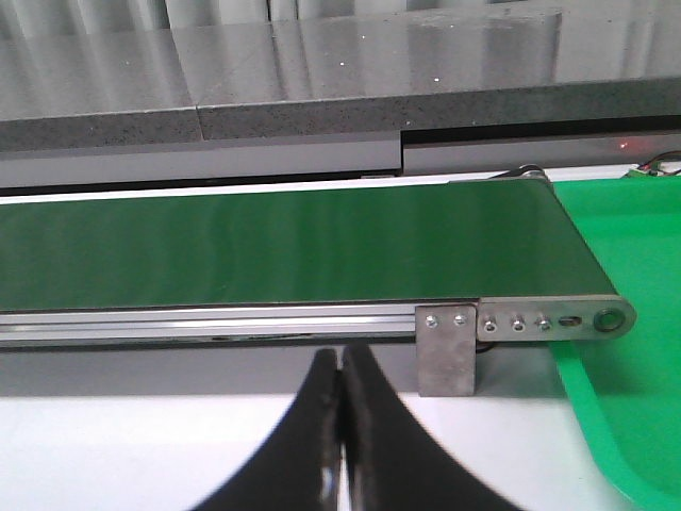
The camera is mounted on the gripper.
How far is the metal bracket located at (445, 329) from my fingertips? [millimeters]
183 millimeters

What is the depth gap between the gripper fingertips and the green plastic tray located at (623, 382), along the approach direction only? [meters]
0.157 meters

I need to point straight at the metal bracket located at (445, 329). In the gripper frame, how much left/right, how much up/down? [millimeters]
Right 58 millimeters, down 75 millimeters

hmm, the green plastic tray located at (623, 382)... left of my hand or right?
Right

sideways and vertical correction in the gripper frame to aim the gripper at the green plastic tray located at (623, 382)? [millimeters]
Right 163 millimeters, down 111 millimeters

